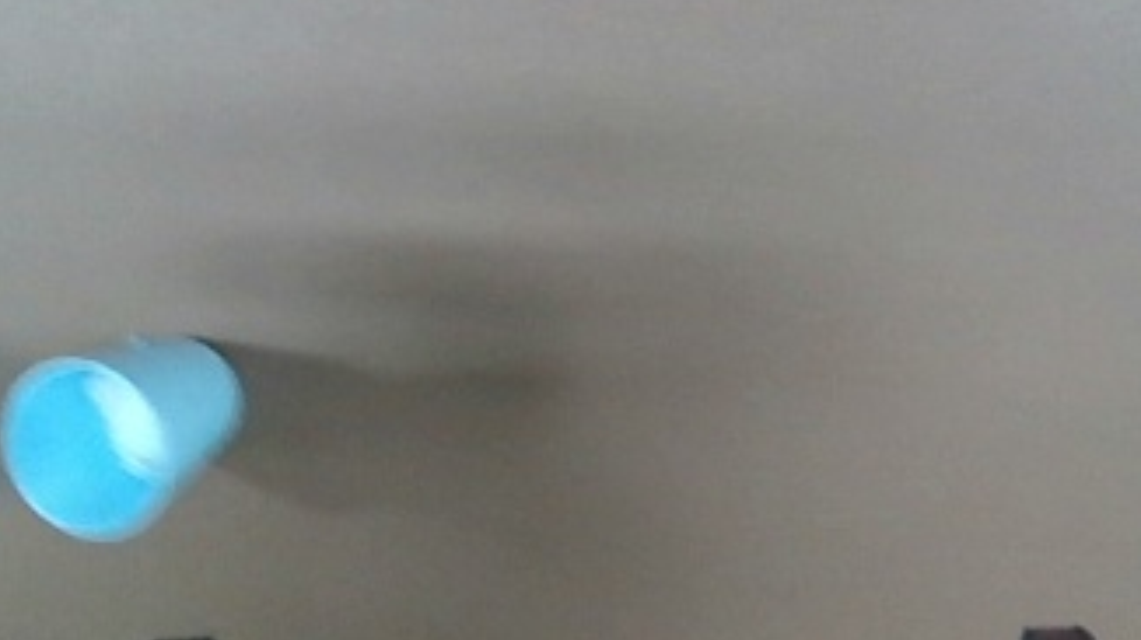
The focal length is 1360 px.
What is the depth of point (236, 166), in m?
0.636
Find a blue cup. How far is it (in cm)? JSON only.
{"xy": [106, 431], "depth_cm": 59.9}
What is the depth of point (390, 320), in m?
0.633
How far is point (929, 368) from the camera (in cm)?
59.5
